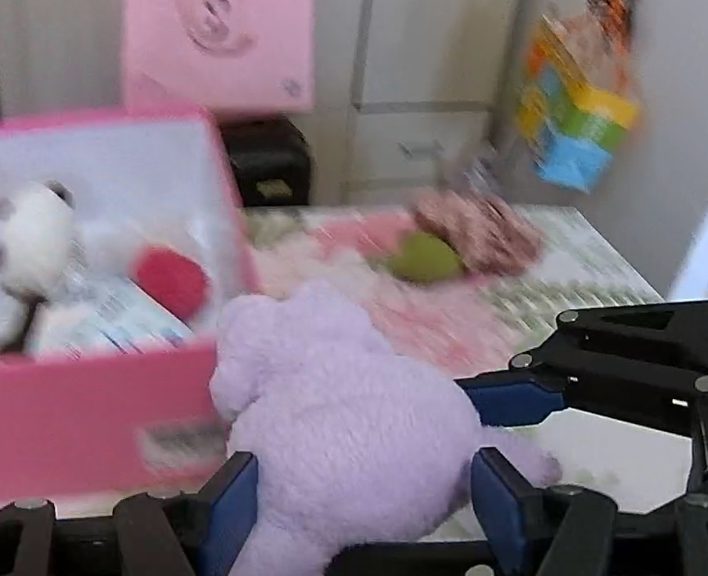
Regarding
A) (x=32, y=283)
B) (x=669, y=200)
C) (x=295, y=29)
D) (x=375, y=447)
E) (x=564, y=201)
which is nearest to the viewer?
(x=375, y=447)

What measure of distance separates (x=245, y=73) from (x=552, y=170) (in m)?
0.526

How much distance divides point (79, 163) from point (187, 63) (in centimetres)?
51.2

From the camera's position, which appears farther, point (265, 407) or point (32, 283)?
point (32, 283)

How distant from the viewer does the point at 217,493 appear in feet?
0.382

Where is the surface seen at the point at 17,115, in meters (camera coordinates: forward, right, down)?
(0.948, -0.602, -0.317)

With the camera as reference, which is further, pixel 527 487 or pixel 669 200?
pixel 669 200

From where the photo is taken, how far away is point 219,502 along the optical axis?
113 millimetres

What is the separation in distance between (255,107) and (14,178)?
0.559 m

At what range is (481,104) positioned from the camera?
4.286 feet

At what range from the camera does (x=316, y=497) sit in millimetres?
131

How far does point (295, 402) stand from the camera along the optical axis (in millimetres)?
147

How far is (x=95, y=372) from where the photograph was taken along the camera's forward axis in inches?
9.65

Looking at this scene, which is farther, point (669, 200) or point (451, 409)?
point (669, 200)

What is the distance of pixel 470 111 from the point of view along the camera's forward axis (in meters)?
1.311

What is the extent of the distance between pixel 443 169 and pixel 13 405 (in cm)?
123.9

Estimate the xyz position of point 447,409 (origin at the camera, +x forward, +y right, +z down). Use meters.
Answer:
(0.149, 0.023, 0.030)

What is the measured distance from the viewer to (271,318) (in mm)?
178

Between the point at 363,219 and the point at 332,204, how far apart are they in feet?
2.523

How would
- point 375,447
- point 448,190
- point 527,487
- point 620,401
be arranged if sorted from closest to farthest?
point 527,487, point 375,447, point 620,401, point 448,190

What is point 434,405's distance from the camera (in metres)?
0.148

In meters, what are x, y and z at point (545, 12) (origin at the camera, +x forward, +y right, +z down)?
(1.106, 0.382, -0.561)

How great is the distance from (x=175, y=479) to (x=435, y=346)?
0.215 m
